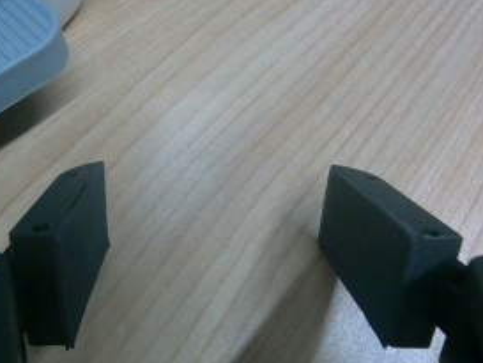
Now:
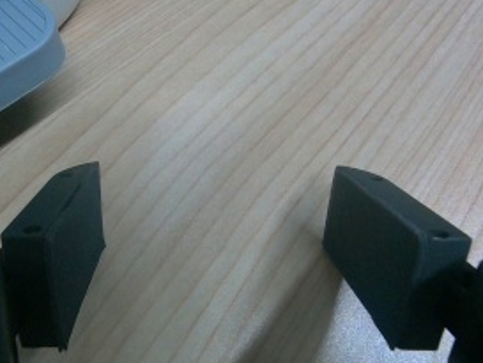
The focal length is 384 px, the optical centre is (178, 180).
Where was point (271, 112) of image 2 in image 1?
[273, 112]
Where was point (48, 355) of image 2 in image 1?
[51, 352]
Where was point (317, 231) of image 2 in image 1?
[316, 229]
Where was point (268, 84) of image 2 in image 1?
[269, 84]
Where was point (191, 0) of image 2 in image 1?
[194, 1]
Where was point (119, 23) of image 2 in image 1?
[122, 24]
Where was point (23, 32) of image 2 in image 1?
[28, 32]
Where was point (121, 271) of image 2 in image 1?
[123, 269]
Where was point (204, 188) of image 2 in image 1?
[206, 187]
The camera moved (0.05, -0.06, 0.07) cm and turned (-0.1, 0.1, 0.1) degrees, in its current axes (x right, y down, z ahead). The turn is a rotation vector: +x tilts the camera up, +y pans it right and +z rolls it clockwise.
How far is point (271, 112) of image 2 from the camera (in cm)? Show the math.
Same point in image 1: (273, 112)
Lens distortion: small
With the camera's turn undone = (273, 112) rotated by (0.1, -0.1, -0.1) degrees = (272, 111)
Disparity in x = 272 − 271 = 1 px, too small to triangulate
Depth by eye ≈ 12.6 cm
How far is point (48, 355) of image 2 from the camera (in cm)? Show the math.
Same point in image 1: (51, 352)
Lens distortion: small
With the camera's turn undone = (51, 352) rotated by (0.1, -0.1, -0.1) degrees = (51, 352)
Disparity in x = 51 − 48 = 3 px, too small to triangulate
Depth by eye ≈ 9.1 cm
